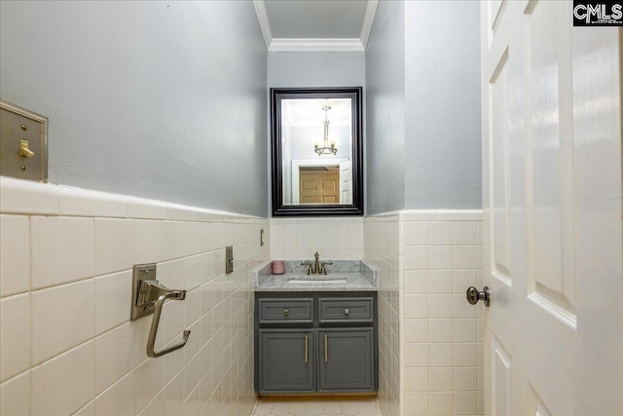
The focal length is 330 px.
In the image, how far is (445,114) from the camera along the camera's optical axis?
4.87ft

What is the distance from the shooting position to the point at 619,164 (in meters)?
0.42

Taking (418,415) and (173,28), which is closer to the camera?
(173,28)

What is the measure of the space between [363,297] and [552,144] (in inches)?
68.3

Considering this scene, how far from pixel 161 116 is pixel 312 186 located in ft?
6.25

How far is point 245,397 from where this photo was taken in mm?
1881

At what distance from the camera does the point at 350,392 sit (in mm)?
2178

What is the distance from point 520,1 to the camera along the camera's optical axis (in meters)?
0.73

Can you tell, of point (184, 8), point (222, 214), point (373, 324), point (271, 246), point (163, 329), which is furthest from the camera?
point (271, 246)

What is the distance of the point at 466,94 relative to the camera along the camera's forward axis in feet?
4.89

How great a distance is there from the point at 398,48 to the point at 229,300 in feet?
4.76

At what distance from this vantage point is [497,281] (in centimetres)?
93

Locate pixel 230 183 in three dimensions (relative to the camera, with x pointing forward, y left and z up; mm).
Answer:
(1529, 382, 114)

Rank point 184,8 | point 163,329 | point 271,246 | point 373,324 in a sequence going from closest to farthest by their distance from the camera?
point 163,329, point 184,8, point 373,324, point 271,246

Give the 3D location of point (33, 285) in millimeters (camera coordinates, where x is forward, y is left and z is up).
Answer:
(459, 392, -110)

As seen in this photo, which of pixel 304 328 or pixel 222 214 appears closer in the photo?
pixel 222 214

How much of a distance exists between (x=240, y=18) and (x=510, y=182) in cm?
162

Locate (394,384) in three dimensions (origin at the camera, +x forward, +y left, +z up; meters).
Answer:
(1.62, -0.41, -0.87)

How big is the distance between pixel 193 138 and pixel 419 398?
4.71 ft

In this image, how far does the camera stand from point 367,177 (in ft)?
8.63

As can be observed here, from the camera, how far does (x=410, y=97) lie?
148 cm

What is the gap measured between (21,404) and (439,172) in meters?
1.49

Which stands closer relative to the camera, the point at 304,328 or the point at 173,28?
the point at 173,28
